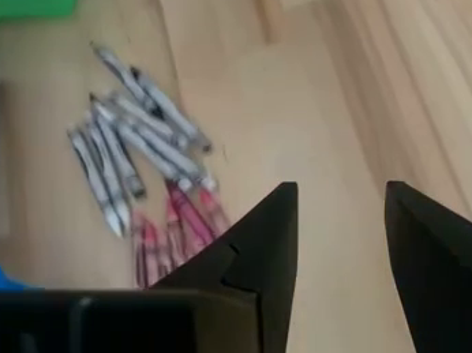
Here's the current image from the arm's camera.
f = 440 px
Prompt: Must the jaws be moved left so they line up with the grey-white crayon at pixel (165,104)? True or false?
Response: true

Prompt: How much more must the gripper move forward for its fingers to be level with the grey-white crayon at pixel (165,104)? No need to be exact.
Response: 0.21m

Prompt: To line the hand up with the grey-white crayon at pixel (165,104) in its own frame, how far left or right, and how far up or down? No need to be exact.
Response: left: 0.11m; down: 0.04m

